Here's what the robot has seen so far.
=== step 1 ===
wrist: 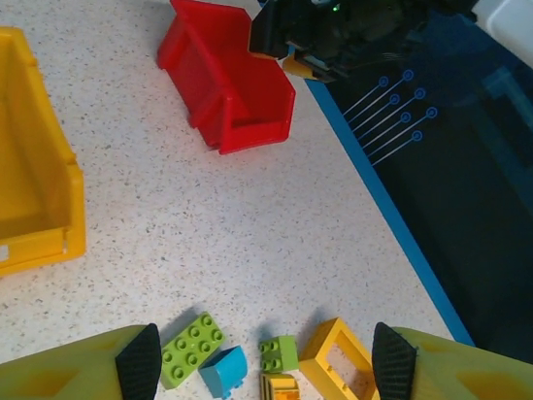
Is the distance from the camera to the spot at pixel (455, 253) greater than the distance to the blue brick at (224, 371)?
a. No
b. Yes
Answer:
b. Yes
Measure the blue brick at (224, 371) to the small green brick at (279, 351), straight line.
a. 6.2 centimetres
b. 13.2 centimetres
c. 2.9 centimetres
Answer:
a. 6.2 centimetres
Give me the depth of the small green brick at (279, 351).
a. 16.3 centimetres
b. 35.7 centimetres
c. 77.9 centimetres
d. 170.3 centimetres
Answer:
b. 35.7 centimetres
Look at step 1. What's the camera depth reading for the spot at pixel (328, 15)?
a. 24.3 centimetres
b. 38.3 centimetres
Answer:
b. 38.3 centimetres
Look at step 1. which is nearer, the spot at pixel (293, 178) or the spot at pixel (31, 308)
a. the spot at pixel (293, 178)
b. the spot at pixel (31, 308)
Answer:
b. the spot at pixel (31, 308)
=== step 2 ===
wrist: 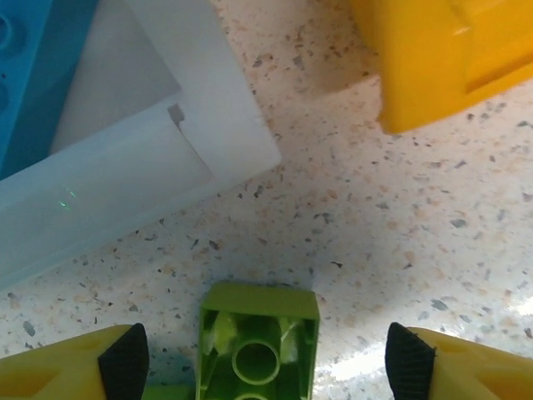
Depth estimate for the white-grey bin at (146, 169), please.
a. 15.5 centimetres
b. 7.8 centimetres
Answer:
b. 7.8 centimetres
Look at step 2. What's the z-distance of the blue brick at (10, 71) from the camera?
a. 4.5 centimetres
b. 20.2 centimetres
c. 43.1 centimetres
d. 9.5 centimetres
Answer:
d. 9.5 centimetres
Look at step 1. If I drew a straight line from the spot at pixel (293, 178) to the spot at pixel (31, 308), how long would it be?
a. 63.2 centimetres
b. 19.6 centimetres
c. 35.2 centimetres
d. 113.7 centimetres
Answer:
c. 35.2 centimetres
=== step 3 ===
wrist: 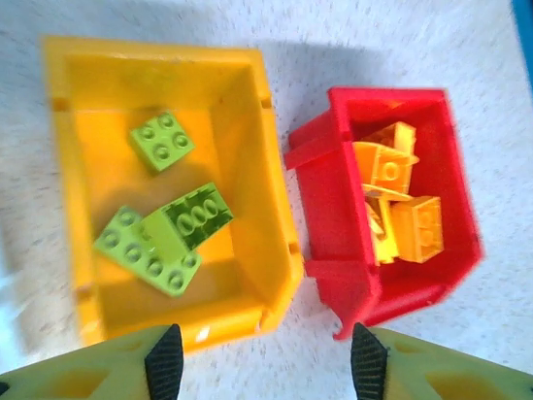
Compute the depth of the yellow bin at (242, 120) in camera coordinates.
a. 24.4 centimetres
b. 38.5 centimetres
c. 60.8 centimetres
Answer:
a. 24.4 centimetres
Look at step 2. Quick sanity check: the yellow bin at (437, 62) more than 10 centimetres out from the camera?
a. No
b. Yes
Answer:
a. No
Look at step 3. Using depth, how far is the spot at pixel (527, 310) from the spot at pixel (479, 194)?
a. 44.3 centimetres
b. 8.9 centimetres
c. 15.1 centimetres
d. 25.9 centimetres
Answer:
c. 15.1 centimetres
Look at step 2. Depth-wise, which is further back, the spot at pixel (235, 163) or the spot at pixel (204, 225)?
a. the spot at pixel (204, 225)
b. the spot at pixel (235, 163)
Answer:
a. the spot at pixel (204, 225)
